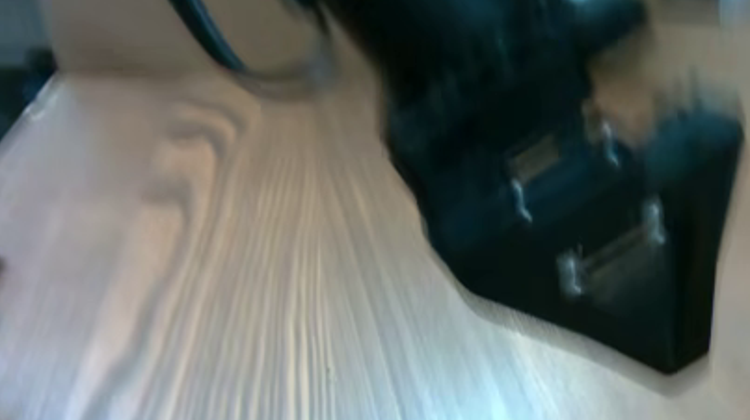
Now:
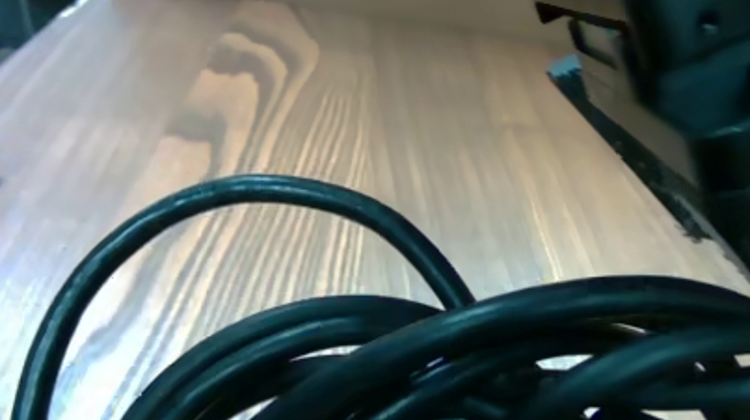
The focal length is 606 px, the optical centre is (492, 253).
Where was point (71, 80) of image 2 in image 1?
[49, 170]
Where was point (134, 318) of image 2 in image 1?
[142, 351]
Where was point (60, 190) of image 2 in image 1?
[59, 263]
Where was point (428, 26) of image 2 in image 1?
[359, 73]
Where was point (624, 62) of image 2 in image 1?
moved
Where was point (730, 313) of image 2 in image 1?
moved
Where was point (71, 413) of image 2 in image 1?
out of view
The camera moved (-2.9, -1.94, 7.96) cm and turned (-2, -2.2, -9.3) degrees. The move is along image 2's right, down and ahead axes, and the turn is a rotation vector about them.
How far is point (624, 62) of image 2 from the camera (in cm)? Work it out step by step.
Match in image 1: it moved, so can't triangulate
Depth ≈ 9.5 cm
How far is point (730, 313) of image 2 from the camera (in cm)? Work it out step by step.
Match in image 1: it moved, so can't triangulate
Depth ≈ 9.8 cm
